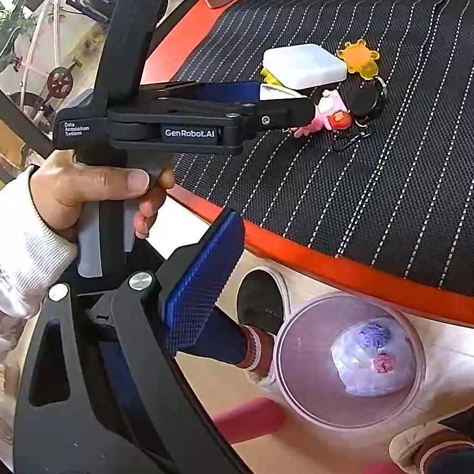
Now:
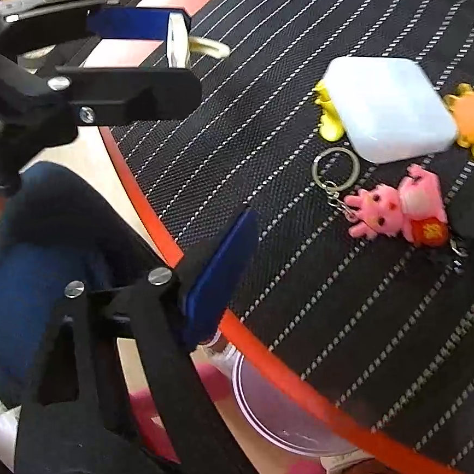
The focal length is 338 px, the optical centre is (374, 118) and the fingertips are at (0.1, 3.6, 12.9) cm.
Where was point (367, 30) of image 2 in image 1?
[289, 39]
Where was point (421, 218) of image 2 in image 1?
[332, 113]
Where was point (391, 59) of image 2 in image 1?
[302, 45]
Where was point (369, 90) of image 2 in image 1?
[288, 57]
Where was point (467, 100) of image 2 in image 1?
[349, 49]
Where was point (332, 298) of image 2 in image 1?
[293, 179]
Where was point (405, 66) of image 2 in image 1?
[311, 46]
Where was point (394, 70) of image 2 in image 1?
[303, 48]
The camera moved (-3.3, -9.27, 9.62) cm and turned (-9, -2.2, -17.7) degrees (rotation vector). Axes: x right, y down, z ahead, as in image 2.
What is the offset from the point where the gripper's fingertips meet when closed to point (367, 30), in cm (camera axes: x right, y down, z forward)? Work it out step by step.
In image 1: (289, 39)
Lens distortion: small
Without the rotation = (289, 39) rotated by (9, 2.2, 17.7) degrees = (336, -40)
Parallax in y = -40 - 30 = -70 px
Pixels from centre = -40 - 118 = -158 px
Depth = (focal length × move down - pixels from centre × move ahead) / parallax = (338 × (-9.27) - (-158) × 9.62) / (-70) = (-3133.26 - (-1519.96)) / (-70) = -1613.3 / (-70) = 23.0 cm
Right of the camera ≈ -0.5 cm
Down from the camera ≈ -6.2 cm
Offset = (right, down, depth) - fingertips = (-0.5, -6.2, 23.0) - (0.1, 3.6, 12.9) = (-0.6, -9.8, 10.1) cm
Is that point where the fingertips would close? no
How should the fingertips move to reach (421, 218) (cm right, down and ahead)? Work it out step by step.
In image 1: (332, 113)
Lens distortion: small
Without the rotation = (332, 113) rotated by (9, 2.2, 17.7) degrees = (356, 49)
Parallax in y = 49 - 218 = -169 px
Pixels from centre = 49 - 118 = -69 px
Depth = (focal length × move down - pixels from centre × move ahead) / parallax = (338 × (-9.27) - (-69) × 9.62) / (-169) = (-3133.26 - (-663.78)) / (-169) = -2469.48 / (-169) = 14.6 cm
Right of the camera ≈ 2.1 cm
Down from the camera ≈ 4.5 cm
Offset = (right, down, depth) - fingertips = (2.1, 4.5, 14.6) - (0.1, 3.6, 12.9) = (2.0, 0.9, 1.7) cm
Is that point where the fingertips would close? maybe
